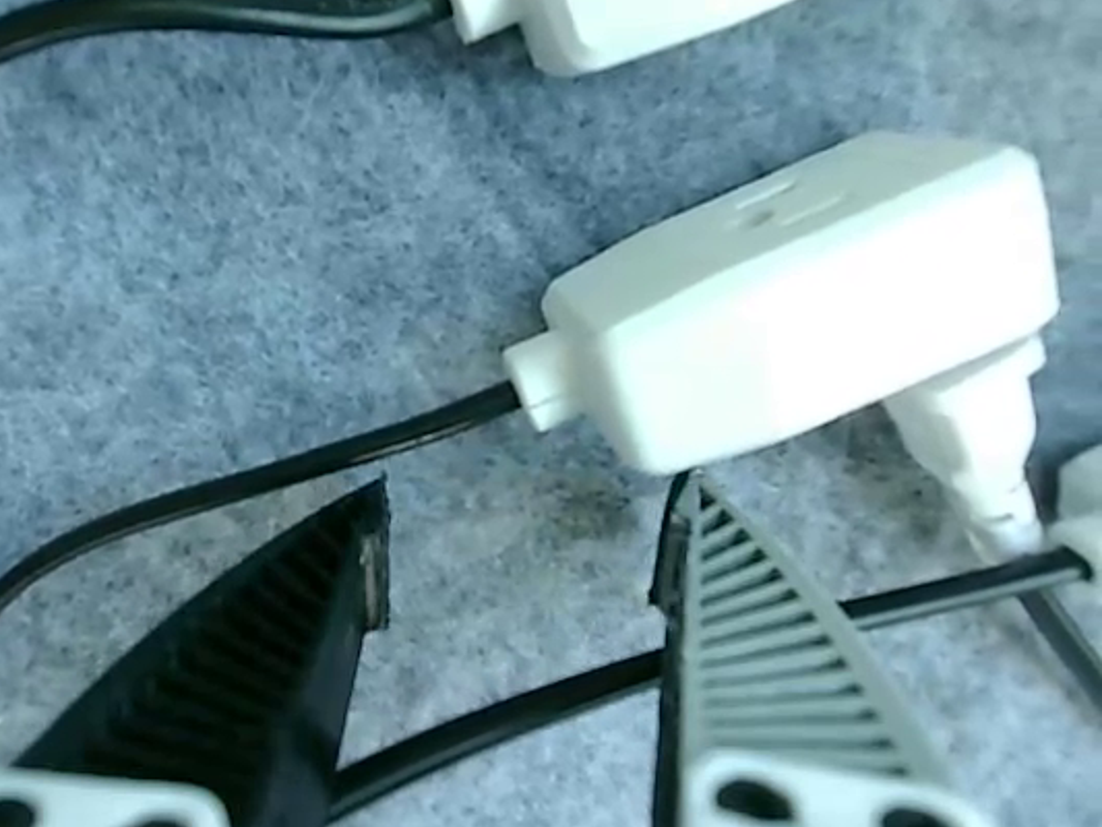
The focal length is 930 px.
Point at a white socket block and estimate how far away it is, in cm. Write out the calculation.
Position in the image: (813, 329)
Opposite edges: (527, 413), (1043, 194)
Apparent span = sqrt((1043 - 527)^2 + (413 - 194)^2) = 561 px
Physical span ≈ 5.6 cm
Distance = focal length * physical span / apparent span = 930 * 5.6 / 561 = 9.3 cm
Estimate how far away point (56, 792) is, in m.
0.074
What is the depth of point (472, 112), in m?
0.114
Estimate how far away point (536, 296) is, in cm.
12.1
